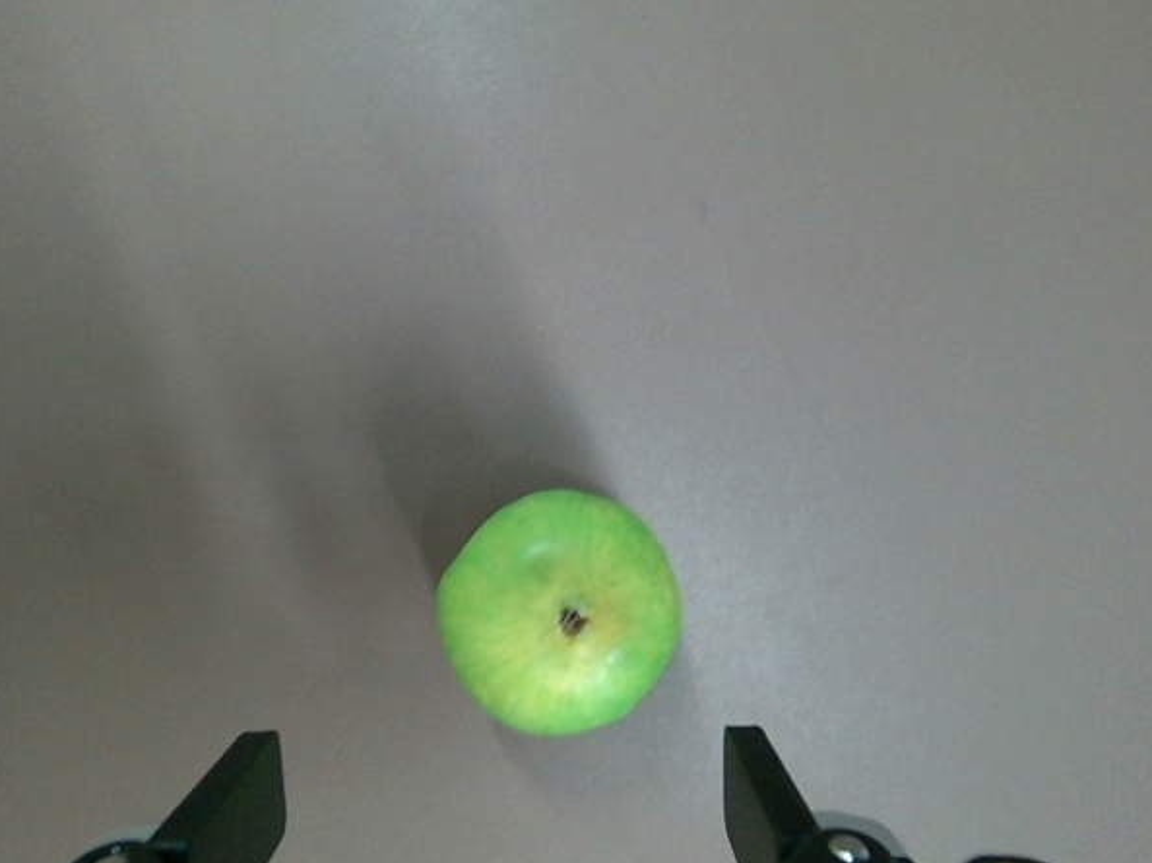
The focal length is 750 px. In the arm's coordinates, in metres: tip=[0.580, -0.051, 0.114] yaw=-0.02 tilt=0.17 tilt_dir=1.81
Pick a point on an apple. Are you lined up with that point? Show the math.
Apple: at (559, 609)
Going straight down, the gripper lands at: (522, 685)
Error right in the image: about 0.011 m
Error up in the image: about 0.021 m
Image right, in the arm's axes = (cos(yaw), sin(yaw)) = (cos(-0.02), sin(-0.02)) = (1.000, -0.020)
Image up, in the arm's axes = (-sin(yaw), cos(yaw)) = (0.020, 1.000)
Move = error right * image right + error up * image up = 0.011 * (1.000, -0.020) + 0.021 * (0.020, 1.000) = (0.011, 0.021) m
Goal = tip + move = (0.580, -0.051) + (0.011, 0.021) = (0.591, -0.030) m
Length of the move = sqrt(0.011^2 + 0.021^2) = 0.024 m
Lined up (within 0.02 m)? 0.024 >= 0.02, so no
